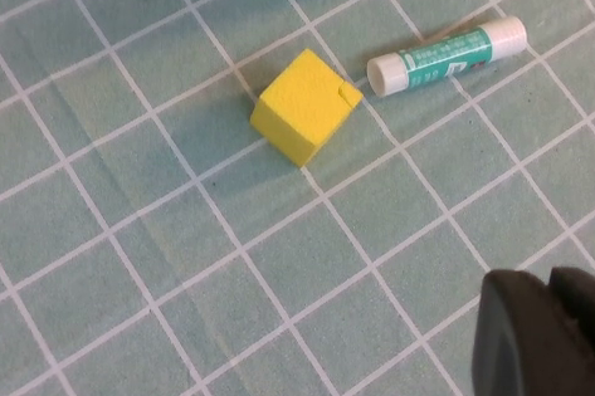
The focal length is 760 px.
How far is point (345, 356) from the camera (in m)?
0.350
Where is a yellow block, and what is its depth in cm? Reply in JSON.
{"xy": [308, 99], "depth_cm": 35.0}
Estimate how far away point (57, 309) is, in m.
0.339
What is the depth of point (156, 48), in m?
0.387
